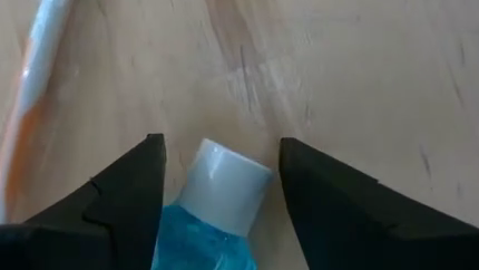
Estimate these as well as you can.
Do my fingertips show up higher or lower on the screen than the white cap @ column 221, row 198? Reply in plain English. In the image, the fingertips appear higher than the white cap @ column 221, row 198.
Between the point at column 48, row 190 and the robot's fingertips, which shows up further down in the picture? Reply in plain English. The point at column 48, row 190 is further down in the picture.
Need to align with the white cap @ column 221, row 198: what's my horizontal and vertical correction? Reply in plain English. That's 0.1 centimetres left and 0.9 centimetres down.
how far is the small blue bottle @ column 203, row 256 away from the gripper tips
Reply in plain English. The small blue bottle @ column 203, row 256 is 3.0 centimetres away.
